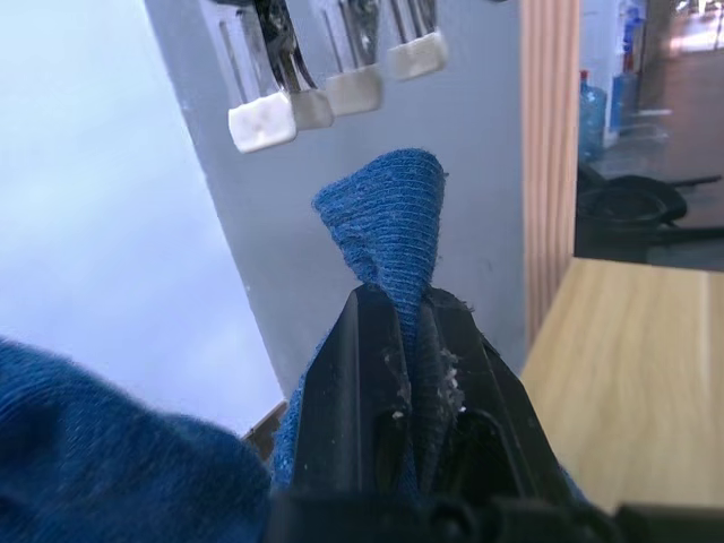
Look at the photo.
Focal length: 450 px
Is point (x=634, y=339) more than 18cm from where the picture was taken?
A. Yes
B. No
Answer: A
